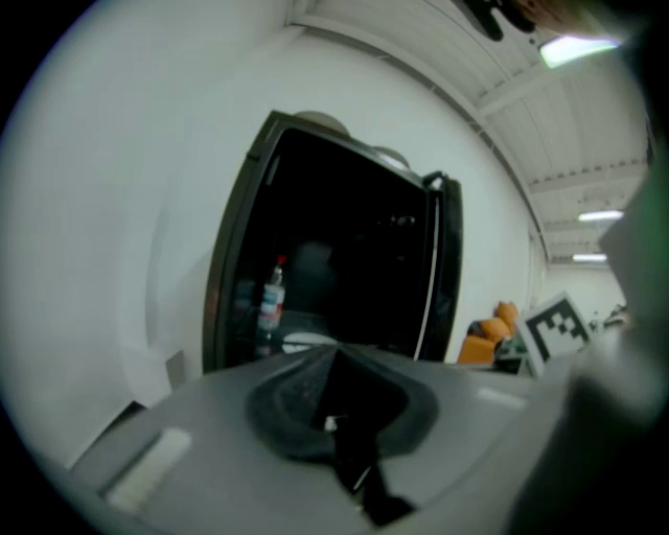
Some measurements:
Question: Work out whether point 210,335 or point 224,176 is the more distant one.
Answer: Point 224,176

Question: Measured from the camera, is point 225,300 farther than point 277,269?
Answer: No

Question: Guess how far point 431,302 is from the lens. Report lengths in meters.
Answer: 0.276 m

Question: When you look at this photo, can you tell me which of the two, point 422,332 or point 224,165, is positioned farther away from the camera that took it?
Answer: Point 224,165

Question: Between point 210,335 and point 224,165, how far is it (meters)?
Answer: 0.614 m

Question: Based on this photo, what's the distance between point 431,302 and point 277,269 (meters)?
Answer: 0.399 m

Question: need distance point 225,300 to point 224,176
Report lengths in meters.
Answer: 0.550 m

